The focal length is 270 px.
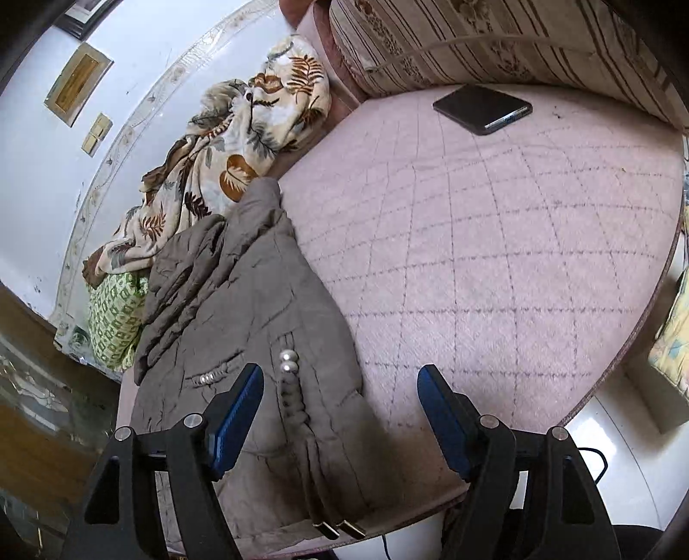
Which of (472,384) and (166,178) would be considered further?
(166,178)

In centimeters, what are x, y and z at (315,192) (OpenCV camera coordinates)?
(-3.7, -15.4, 37.2)

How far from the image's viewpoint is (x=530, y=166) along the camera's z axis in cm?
14.0

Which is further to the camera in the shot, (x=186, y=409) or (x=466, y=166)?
(x=186, y=409)

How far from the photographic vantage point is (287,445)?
0.431 feet

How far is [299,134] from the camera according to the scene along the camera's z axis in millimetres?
549

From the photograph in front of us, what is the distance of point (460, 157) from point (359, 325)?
17.8 cm

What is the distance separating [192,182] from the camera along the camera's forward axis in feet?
1.980

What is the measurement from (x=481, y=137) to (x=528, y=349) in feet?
0.681

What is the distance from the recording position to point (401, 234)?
198mm

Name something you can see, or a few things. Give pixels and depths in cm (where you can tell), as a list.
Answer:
- striped headboard cushion (473, 43)
- dark phone (482, 107): 21.0 cm
- white wall (38, 181)
- leaf-print blanket (241, 142): 55.7 cm

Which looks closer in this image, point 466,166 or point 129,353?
point 466,166

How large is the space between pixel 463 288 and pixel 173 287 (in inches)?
17.47

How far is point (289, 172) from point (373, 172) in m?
0.350

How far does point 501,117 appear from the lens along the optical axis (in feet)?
0.596

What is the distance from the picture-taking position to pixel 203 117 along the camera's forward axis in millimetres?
605

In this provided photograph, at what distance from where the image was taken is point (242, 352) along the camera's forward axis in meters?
0.205

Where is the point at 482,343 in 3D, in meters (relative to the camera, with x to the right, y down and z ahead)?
(0.074, 0.024, 0.123)
